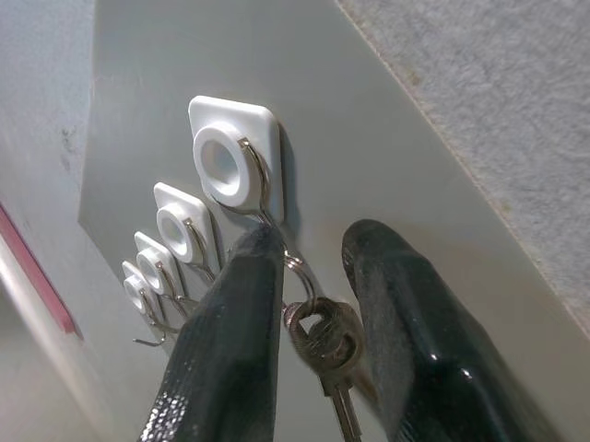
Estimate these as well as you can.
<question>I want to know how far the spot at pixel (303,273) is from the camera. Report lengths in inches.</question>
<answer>Approx. 5.2 in.</answer>
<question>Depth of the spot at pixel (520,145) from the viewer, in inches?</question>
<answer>Approx. 2.9 in.</answer>
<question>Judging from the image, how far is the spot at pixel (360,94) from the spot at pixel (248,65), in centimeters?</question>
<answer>Approx. 3.8 cm.</answer>
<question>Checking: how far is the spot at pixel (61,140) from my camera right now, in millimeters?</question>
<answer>Approx. 279 mm.</answer>
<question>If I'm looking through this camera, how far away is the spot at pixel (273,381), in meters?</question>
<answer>Approx. 0.062 m.</answer>
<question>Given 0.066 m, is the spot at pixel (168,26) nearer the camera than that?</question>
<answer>No.</answer>
